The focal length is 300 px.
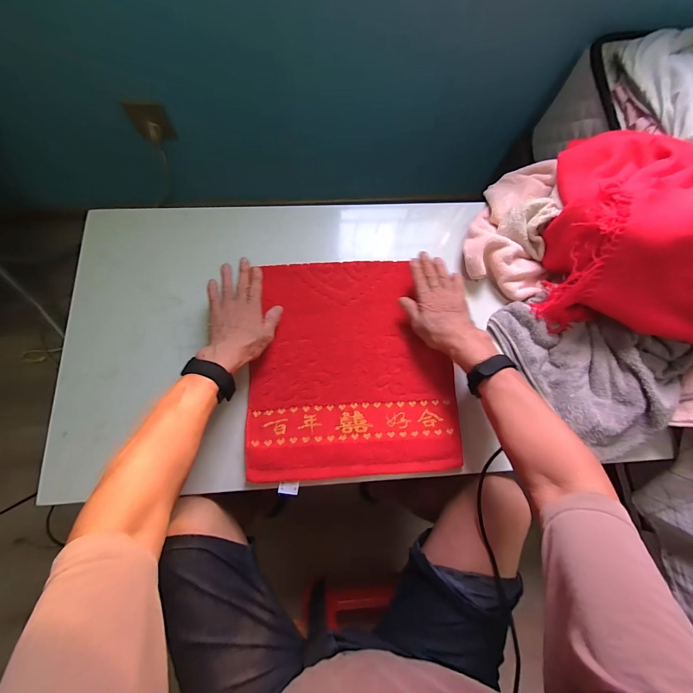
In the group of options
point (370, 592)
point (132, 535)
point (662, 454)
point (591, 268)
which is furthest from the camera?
point (370, 592)

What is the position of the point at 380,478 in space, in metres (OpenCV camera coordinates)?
(0.053, 0.203, 0.461)

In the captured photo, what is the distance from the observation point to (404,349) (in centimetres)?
50.0

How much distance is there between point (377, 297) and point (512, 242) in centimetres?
25.0

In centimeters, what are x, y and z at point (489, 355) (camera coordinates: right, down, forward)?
(19.2, 1.3, 40.0)

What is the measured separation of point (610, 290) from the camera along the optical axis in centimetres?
44.0

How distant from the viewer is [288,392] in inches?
18.82

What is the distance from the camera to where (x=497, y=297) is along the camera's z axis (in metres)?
0.54

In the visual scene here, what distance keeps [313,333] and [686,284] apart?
502 millimetres

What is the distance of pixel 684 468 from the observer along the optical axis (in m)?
0.47

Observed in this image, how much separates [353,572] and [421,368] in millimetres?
665

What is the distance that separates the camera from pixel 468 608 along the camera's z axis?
0.41 metres

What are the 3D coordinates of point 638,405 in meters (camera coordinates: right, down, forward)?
(0.433, 0.087, 0.443)

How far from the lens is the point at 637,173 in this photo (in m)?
0.43

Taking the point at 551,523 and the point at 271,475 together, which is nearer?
the point at 551,523

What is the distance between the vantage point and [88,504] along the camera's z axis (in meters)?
0.25

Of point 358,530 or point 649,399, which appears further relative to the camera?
point 358,530

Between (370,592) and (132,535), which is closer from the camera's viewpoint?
(132,535)

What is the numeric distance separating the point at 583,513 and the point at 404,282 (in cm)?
38.8

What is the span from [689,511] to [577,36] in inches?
40.92

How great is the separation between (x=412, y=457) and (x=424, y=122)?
3.578ft

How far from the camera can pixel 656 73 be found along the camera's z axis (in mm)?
512

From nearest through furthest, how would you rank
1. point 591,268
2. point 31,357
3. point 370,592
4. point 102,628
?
point 102,628
point 591,268
point 370,592
point 31,357
